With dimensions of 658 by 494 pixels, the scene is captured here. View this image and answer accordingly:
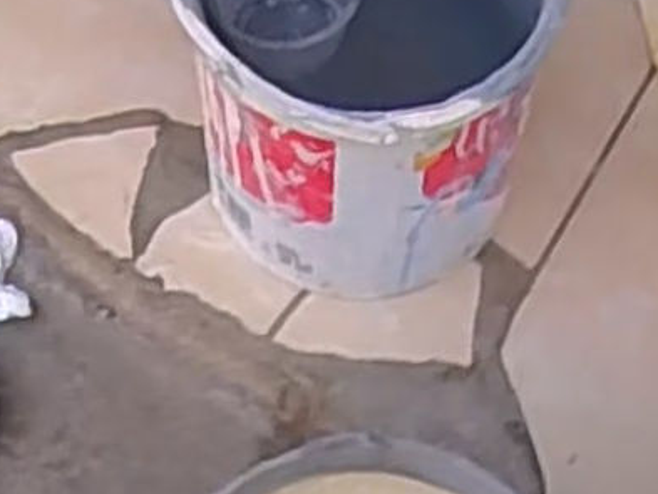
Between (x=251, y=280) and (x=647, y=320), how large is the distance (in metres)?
0.214

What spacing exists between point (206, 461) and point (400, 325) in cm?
13.1

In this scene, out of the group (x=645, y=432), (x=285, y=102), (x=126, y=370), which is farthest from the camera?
(x=126, y=370)

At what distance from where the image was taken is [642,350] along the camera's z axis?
70.8 cm

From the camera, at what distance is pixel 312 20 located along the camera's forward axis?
2.255 ft

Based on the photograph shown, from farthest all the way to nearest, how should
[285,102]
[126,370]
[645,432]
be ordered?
[126,370]
[645,432]
[285,102]

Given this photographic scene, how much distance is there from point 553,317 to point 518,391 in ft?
0.150

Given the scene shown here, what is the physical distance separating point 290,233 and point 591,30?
0.242 meters

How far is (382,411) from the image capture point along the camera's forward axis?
696 millimetres

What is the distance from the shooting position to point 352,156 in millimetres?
602

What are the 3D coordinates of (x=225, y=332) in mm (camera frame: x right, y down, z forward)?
(-56, 46, 723)

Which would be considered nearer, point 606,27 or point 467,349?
point 467,349

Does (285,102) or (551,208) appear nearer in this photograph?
(285,102)

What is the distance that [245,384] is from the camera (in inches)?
29.44

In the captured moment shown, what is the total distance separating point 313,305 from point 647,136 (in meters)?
0.218

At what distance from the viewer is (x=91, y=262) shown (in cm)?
75.8

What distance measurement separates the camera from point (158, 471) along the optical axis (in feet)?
2.414

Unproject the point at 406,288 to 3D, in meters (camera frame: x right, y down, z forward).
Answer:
(0.041, 0.022, 0.708)

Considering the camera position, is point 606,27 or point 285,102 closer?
point 285,102

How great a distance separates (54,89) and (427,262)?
0.810 feet

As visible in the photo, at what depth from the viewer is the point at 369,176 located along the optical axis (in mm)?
612

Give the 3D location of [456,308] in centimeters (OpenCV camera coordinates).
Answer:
(6.9, 3.3, 72.3)

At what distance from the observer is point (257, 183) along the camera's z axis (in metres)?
0.650
